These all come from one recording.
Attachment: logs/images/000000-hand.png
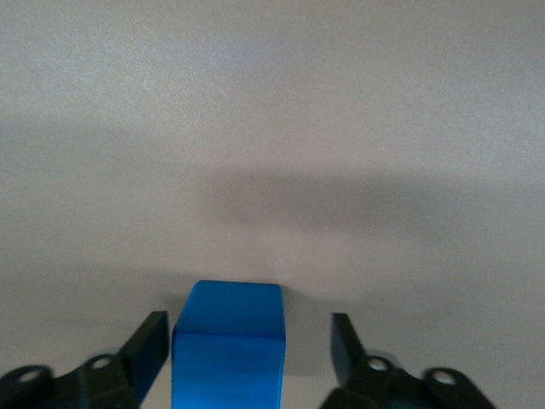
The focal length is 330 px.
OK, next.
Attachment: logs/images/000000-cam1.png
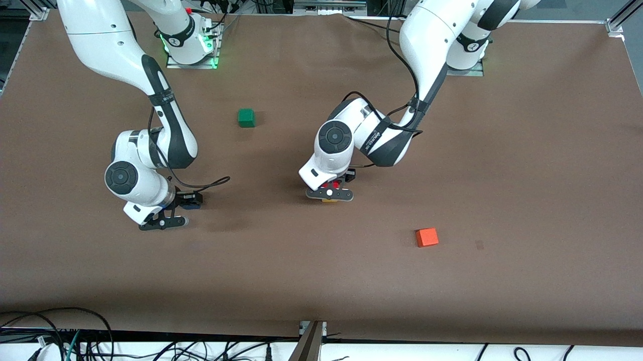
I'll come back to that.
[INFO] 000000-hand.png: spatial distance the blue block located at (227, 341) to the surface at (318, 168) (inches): 3.7
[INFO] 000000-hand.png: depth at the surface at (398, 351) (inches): 7.8
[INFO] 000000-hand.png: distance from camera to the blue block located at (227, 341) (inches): 5.4
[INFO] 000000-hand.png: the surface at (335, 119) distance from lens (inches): 6.6
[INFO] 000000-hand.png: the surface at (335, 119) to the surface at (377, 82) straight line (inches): 1.1
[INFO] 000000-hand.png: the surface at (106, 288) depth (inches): 7.2
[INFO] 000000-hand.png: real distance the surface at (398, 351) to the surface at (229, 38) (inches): 7.8
